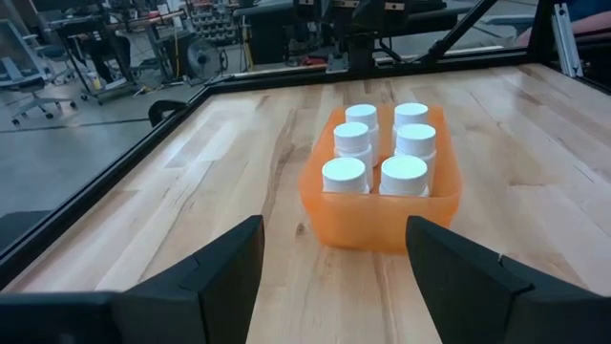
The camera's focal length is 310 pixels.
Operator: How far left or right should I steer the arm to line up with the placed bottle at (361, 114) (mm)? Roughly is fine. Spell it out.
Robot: Right: fifty millimetres
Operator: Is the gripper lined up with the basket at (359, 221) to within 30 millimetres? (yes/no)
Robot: No
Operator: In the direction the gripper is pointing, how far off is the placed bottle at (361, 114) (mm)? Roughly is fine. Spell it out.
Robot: Two hundred sixty-two millimetres
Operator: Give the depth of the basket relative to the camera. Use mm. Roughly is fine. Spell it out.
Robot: Two hundred sixty-one millimetres
